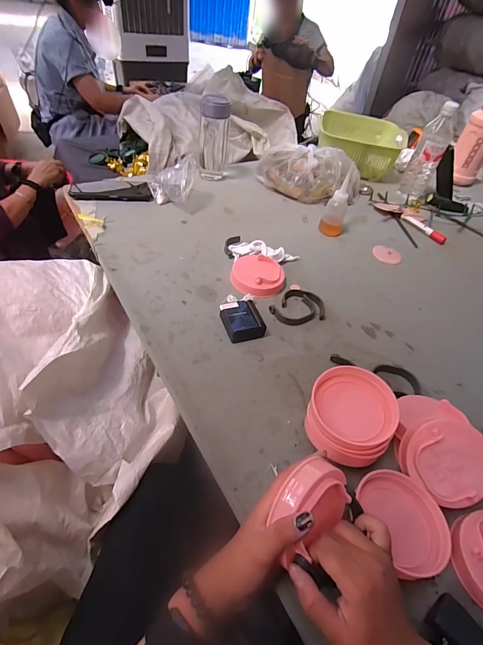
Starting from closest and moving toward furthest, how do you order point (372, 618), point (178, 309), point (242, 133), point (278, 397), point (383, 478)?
1. point (372, 618)
2. point (383, 478)
3. point (278, 397)
4. point (178, 309)
5. point (242, 133)

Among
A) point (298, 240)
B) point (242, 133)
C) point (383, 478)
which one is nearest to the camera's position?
point (383, 478)

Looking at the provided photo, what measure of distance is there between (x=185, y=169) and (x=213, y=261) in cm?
22.0

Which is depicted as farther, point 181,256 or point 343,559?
point 181,256

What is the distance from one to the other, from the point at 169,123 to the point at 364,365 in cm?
109.2

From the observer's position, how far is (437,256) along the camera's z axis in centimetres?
77.0

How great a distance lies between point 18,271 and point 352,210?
2.409 feet

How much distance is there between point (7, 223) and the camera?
1057 mm

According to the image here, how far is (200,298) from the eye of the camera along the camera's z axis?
0.583 m

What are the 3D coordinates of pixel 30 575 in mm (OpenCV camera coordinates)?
(-212, 254, 350)

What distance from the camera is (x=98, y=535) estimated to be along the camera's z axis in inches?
16.77

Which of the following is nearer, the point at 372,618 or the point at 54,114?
the point at 372,618

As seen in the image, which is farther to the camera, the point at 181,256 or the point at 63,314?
the point at 181,256

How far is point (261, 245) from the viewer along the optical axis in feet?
2.180

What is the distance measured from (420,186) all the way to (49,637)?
3.713ft

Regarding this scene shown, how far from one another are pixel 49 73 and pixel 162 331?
1.646 m

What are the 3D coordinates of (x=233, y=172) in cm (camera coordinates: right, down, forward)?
(-2.0, -38.5, 89.5)

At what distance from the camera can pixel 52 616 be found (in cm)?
42.6

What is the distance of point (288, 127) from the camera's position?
4.112ft

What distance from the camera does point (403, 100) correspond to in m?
2.238

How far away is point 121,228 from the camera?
0.687 m

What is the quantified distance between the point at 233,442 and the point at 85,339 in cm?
25.4

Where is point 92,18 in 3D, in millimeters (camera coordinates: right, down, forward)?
(-655, -1333, 1523)
